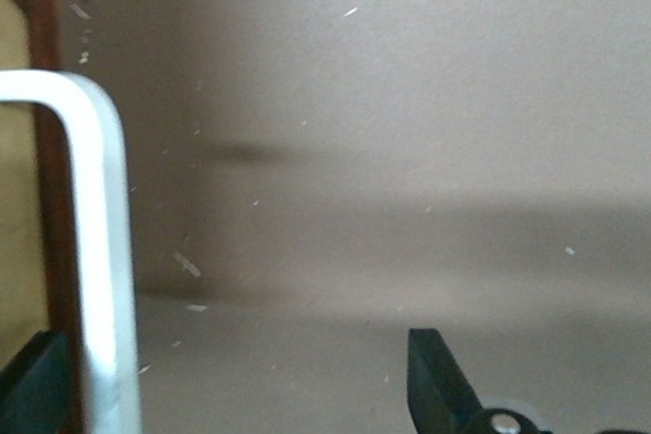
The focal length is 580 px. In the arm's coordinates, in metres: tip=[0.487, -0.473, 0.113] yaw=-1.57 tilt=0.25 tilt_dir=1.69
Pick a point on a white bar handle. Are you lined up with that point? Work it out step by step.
White bar handle: pixel (86, 111)
Going straight down, the gripper lands at: (314, 232)
Gap right in the image ~ -0.028 m
Gap up in the image ~ 0.071 m
Image right, in the arm's axes = (cos(yaw), sin(yaw)) = (cos(-1.57), sin(-1.57)) = (0.001, -1.000)
Image up, in the arm's axes = (-sin(yaw), cos(yaw)) = (1.000, 0.001)
Move = gap right * image right + gap up * image up = -0.028 * (0.001, -1.000) + 0.071 * (1.000, 0.001) = (0.071, 0.028) m
Target = tip + move = (0.487, -0.473) + (0.071, 0.028) = (0.558, -0.445) m
Distance to move = sqrt(0.071**2 + 0.028**2) = 0.076 m
Lined up (within 0.02 m)? 0.076 >= 0.02, so no
